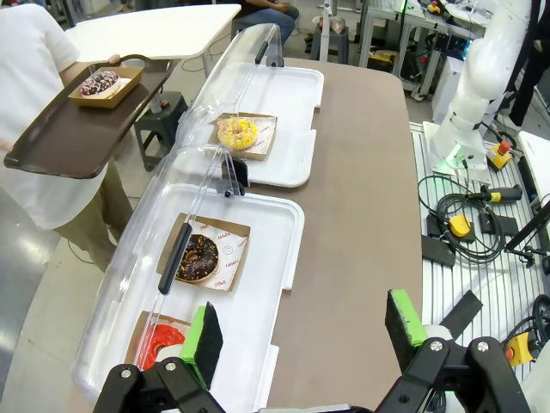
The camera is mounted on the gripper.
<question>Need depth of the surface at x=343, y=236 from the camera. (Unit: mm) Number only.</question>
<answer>598</answer>
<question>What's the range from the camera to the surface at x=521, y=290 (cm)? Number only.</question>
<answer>65.3</answer>
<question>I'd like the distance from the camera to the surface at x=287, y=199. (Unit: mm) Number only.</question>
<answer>645</answer>
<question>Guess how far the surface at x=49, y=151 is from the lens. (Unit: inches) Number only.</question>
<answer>19.1</answer>
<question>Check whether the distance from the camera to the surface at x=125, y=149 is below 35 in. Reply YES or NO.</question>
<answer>NO</answer>
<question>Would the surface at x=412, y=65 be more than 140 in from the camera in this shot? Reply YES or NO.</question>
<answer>NO</answer>
